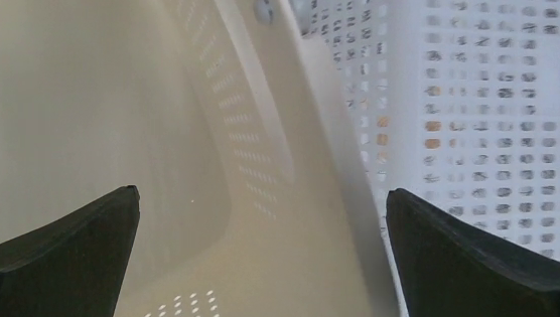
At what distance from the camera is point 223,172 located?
309 millimetres

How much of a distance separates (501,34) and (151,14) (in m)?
0.22

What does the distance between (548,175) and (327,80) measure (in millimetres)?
202

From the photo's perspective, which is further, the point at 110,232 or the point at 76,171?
the point at 76,171

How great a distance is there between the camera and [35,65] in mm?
272

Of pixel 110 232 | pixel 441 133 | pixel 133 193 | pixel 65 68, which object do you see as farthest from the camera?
pixel 65 68

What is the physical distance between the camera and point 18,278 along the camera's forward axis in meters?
0.08

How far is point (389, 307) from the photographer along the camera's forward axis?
0.13m

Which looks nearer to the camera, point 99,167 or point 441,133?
point 441,133

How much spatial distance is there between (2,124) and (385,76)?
0.789ft

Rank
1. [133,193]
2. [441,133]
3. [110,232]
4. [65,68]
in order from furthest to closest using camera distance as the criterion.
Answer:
[65,68] > [441,133] > [133,193] > [110,232]

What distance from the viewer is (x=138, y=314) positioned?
28.7 cm

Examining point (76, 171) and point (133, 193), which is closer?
point (133, 193)

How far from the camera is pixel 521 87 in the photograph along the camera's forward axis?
24.7 centimetres

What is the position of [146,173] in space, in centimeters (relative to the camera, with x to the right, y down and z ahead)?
(-9.2, 1.0, 29.6)

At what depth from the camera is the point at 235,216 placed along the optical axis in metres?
0.31

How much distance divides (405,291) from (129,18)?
0.25 meters

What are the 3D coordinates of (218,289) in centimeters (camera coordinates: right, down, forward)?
(-3.9, 8.1, 27.2)

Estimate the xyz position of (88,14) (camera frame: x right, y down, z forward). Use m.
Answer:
(-0.128, -0.096, 0.279)

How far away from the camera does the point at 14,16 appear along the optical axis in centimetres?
26.7

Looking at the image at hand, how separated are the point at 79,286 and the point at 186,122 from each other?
207mm

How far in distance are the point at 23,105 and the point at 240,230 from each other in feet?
0.54

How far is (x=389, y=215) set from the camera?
147 mm
